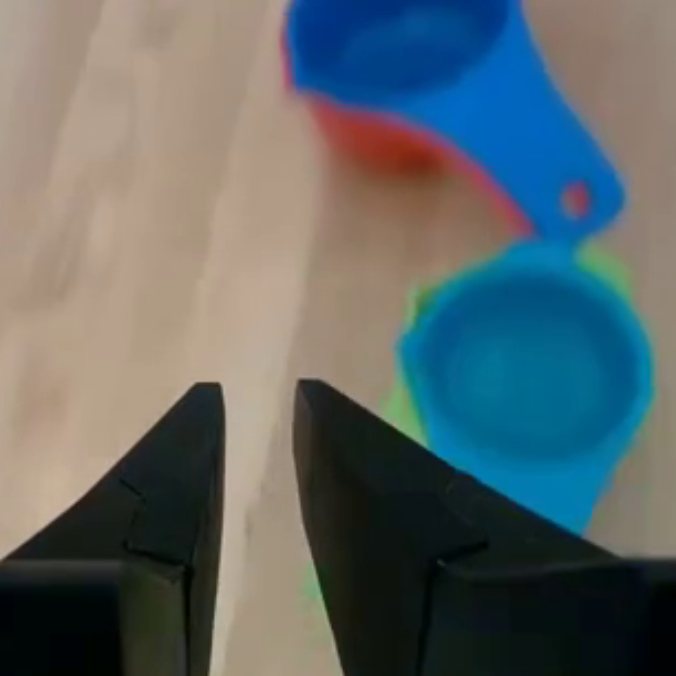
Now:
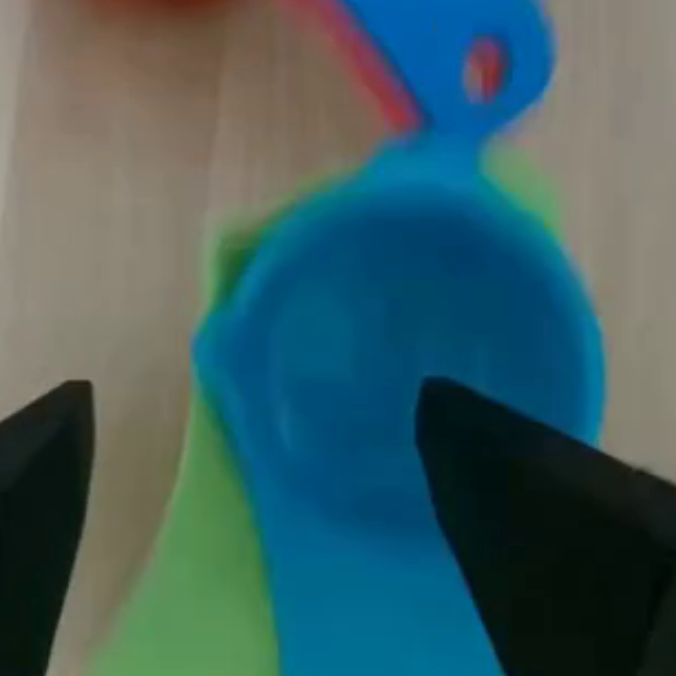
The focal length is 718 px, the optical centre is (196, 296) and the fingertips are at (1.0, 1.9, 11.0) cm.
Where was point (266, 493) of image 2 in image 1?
[439, 430]
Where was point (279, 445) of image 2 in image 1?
[451, 406]
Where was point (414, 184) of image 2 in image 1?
[529, 265]
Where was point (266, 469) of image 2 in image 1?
[441, 417]
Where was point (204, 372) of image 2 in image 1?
[400, 364]
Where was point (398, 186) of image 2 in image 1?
[519, 266]
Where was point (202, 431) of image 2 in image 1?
[402, 397]
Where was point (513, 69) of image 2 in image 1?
[595, 198]
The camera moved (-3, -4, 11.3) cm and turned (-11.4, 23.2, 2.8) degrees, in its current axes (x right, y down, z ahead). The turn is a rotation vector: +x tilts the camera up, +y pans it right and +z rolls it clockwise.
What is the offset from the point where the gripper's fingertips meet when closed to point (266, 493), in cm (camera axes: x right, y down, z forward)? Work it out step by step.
Match in image 1: (439, 430)
Lens distortion: small
With the camera's turn undone = (439, 430) rotated by (11.4, -23.2, -2.8) degrees = (140, 276)
Disparity in y = 276 − 493 = -217 px
Pixels from centre = 276 − 296 = -20 px
Depth = (focal length × move down − pixels from centre × move ahead) ÷ disparity = (718 × (-4) − (-20) × 11.3) ÷ (-217) = (-2872 − (-226)) ÷ (-217) = -2646 ÷ (-217) = 12.2 cm
Right of the camera = (x − centre x) × depth ÷ focal length = (266 − 196) × 12.2 ÷ 718 = 1.2 cm
Down from the camera = (y − centre y) × depth ÷ focal length = (493 − 296) × 12.2 ÷ 718 = 3.3 cm
From the fingertips = (right, down, depth) − fingertips = (1.2, 3.3, 12.2) − (1.0, 1.9, 11.0) = (0.2, 1.4, 1.2) cm
Between the fingers? maybe
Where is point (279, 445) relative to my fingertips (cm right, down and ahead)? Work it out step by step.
Match in image 1: (451, 406)
Lens distortion: small
With the camera's turn undone = (451, 406) rotated by (11.4, -23.2, -2.8) degrees = (150, 253)
Disparity in y = 253 − 445 = -192 px
Pixels from centre = 253 − 296 = -43 px
Depth = (focal length × move down − pixels from centre × move ahead) ÷ disparity = (718 × (-4) − (-43) × 11.3) ÷ (-192) = (-2872 − (-485.9)) ÷ (-192) = -2386.1 ÷ (-192) = 12.4 cm
Right of the camera = (x − centre x) × depth ÷ focal length = (279 − 196) × 12.4 ÷ 718 = 1.4 cm
Down from the camera = (y − centre y) × depth ÷ focal length = (445 − 296) × 12.4 ÷ 718 = 2.6 cm
From the fingertips = (right, down, depth) − fingertips = (1.4, 2.6, 12.4) − (1.0, 1.9, 11.0) = (0.4, 0.7, 1.4) cm
Between the fingers? maybe
